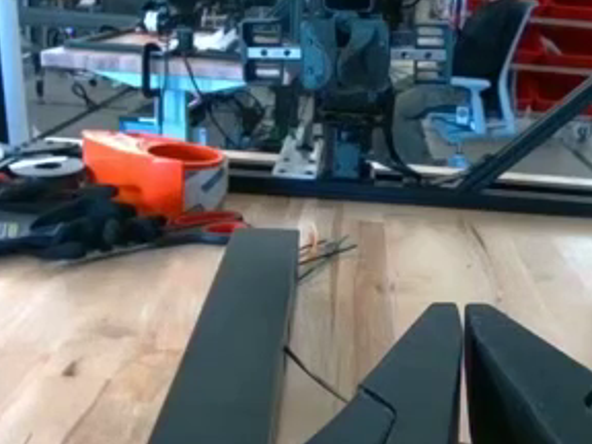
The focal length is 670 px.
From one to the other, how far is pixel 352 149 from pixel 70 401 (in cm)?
43.9

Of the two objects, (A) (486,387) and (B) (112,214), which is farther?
(B) (112,214)

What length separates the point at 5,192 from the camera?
674 millimetres

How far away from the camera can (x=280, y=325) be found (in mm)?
395

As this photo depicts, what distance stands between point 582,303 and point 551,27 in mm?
3342

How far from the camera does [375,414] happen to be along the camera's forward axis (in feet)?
0.220

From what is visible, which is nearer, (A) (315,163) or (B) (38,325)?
(B) (38,325)

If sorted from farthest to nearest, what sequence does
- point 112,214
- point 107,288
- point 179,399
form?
point 112,214, point 107,288, point 179,399

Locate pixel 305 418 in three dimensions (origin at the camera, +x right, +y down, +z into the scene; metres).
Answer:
(0.007, 0.113, 0.389)

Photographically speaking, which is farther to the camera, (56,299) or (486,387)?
(56,299)

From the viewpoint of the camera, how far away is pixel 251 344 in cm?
37.5

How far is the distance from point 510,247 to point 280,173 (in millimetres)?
277

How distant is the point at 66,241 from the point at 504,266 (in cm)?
38.3

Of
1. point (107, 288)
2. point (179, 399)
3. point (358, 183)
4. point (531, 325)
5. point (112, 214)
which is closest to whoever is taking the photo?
point (179, 399)

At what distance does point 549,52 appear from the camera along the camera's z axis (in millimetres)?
3419

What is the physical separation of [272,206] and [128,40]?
6.104ft

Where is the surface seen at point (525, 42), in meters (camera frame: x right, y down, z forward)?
(1.246, -0.980, 3.465)

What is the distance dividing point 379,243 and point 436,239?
0.195 ft

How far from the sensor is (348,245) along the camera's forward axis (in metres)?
0.632

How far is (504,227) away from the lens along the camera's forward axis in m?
0.693

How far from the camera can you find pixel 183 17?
2440 millimetres

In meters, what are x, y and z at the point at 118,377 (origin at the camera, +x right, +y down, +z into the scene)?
(-0.106, 0.095, 0.429)

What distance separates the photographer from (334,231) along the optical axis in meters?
0.666
